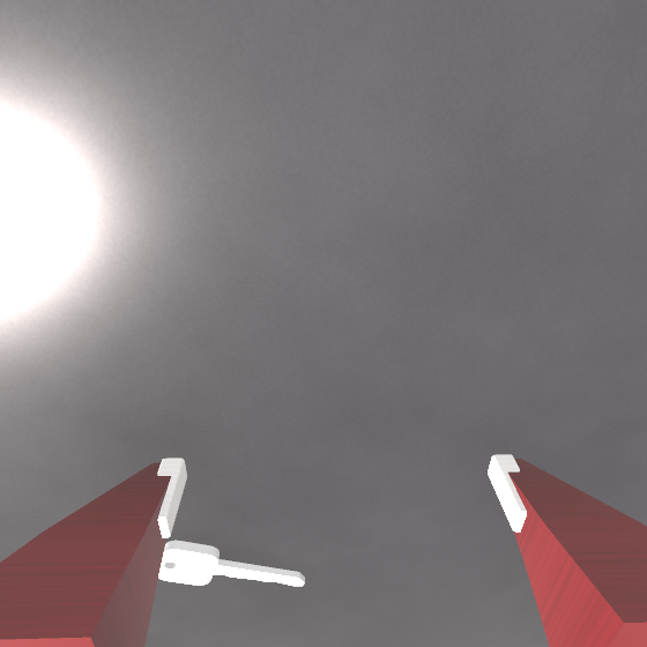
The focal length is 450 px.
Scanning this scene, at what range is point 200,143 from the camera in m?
0.091

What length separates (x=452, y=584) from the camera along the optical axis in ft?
0.588

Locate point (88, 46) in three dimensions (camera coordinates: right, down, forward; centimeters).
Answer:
(-4.3, -5.0, 8.2)

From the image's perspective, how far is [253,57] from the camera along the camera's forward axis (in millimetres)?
84

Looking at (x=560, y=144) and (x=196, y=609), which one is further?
(x=196, y=609)

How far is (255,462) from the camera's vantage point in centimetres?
13.8

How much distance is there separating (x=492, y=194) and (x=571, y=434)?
3.34 inches

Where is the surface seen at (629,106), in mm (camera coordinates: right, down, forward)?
(63, -45, 93)

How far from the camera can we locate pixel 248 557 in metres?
0.162

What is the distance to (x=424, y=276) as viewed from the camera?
110 mm

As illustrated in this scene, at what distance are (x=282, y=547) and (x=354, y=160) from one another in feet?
0.437

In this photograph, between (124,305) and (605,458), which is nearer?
(124,305)

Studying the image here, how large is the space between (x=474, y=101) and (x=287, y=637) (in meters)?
0.211

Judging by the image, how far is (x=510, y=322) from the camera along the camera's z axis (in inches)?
4.64

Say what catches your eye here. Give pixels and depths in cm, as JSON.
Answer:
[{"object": "key", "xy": [207, 564], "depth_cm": 15.7}]

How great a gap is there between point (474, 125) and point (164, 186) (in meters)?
0.066

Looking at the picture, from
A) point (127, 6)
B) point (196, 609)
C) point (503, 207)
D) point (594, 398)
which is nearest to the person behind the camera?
point (127, 6)

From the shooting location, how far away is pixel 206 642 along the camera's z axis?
19.1 cm
